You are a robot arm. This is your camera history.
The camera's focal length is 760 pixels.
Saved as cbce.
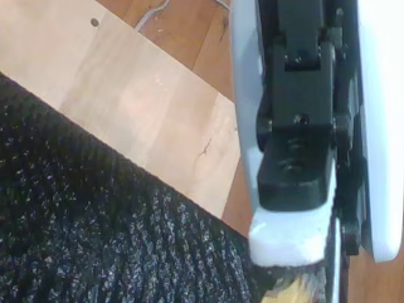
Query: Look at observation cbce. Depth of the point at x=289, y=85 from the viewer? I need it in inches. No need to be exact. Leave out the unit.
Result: 9
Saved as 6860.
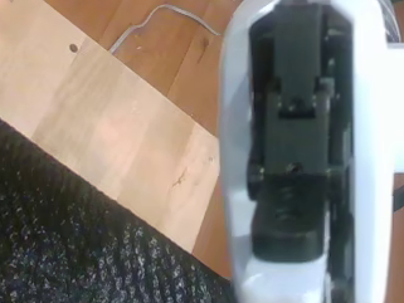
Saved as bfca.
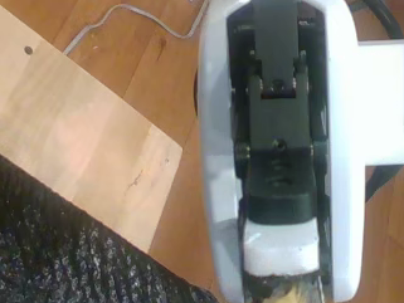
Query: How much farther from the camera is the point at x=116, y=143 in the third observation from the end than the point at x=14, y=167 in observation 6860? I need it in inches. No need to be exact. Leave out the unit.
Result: 6
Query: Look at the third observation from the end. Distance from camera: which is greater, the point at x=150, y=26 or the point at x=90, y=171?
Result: point at x=150, y=26
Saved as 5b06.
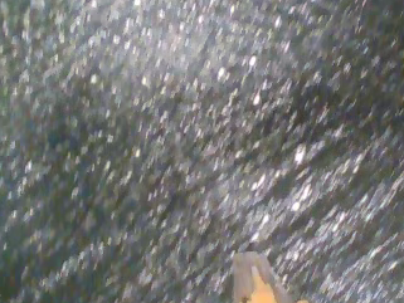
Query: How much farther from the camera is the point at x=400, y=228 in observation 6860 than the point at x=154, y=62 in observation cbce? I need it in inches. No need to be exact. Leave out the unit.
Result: 64
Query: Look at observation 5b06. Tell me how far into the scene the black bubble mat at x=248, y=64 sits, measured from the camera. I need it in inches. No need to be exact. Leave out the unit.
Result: 12
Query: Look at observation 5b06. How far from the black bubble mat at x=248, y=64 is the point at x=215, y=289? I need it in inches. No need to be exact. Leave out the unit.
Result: 4
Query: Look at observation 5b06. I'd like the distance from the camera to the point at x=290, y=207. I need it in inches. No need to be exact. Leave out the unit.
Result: 12
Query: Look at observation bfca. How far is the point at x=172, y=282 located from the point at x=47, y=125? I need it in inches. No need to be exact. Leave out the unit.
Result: 8
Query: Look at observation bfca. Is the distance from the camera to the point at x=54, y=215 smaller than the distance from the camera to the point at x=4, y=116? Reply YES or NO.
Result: YES
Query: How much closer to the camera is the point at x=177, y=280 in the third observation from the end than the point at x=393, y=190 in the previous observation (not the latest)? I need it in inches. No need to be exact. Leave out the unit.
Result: 80
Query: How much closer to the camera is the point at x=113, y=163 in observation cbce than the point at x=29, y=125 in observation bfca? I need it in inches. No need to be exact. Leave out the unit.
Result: 6
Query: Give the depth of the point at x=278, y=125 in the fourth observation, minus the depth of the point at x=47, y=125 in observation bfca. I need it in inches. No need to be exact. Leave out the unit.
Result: -15
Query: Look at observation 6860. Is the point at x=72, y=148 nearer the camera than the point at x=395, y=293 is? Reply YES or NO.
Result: YES
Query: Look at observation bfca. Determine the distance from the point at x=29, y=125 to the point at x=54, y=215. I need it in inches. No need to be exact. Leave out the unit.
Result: 6
